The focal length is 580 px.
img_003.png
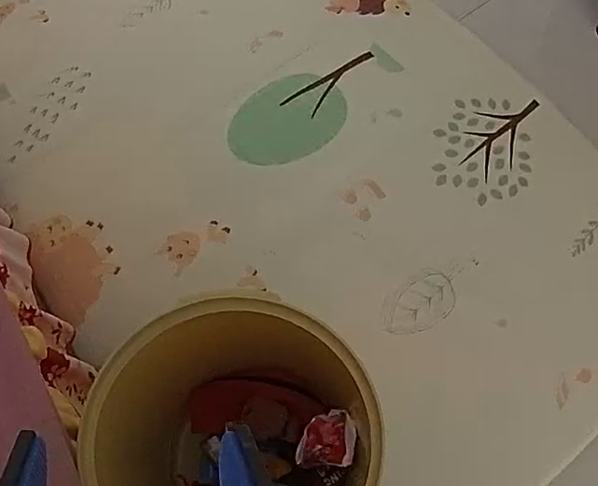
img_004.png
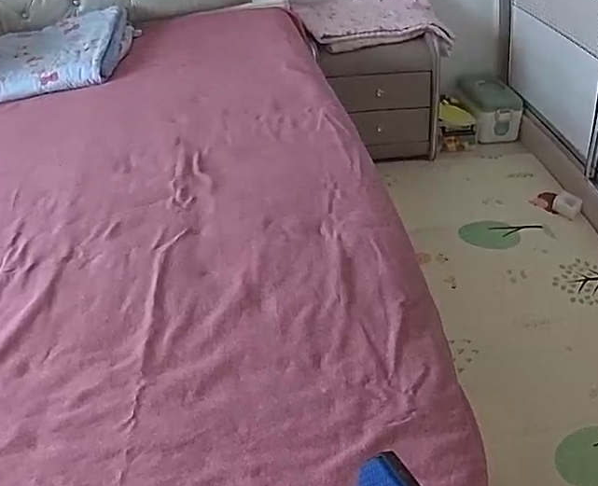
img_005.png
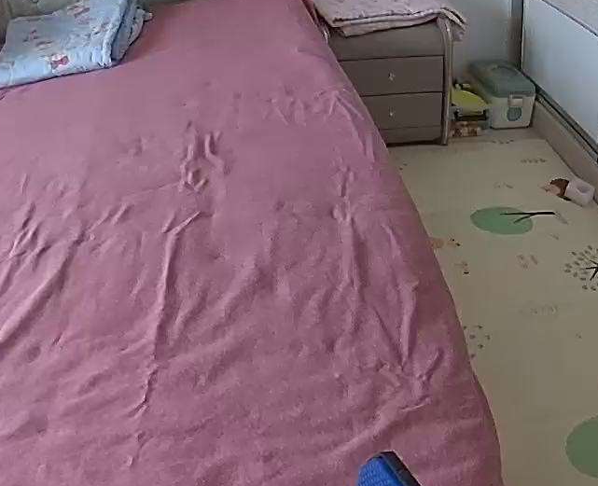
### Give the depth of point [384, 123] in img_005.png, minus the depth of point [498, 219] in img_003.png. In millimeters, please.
1083

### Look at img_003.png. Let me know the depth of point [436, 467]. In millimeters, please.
714

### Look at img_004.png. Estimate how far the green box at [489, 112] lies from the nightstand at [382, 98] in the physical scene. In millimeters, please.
490

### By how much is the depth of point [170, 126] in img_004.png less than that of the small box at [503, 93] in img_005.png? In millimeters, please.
829

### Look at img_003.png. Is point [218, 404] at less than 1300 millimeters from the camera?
yes

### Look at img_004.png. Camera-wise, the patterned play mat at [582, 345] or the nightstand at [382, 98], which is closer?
patterned play mat

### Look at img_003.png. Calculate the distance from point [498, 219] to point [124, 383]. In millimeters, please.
599

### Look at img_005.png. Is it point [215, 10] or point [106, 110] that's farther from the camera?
point [215, 10]

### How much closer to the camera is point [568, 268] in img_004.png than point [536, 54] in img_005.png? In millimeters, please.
430

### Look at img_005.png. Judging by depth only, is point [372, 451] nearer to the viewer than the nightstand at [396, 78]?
yes

